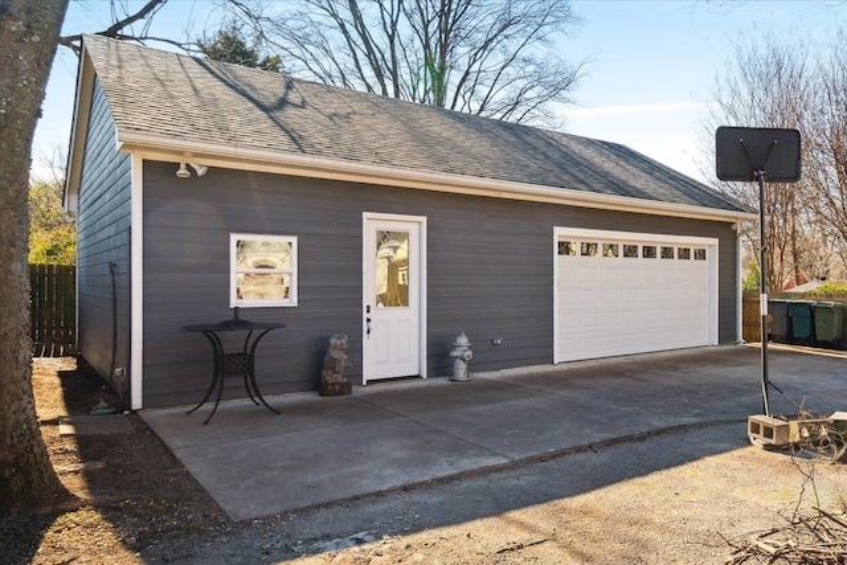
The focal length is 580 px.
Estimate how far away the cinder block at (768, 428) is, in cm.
466.0
